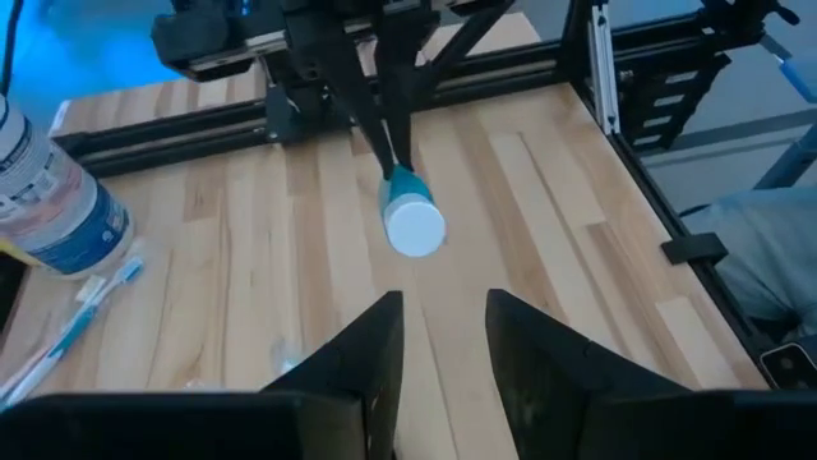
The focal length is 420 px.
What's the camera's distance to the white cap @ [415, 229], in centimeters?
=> 16.1
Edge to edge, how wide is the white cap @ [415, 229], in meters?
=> 0.025
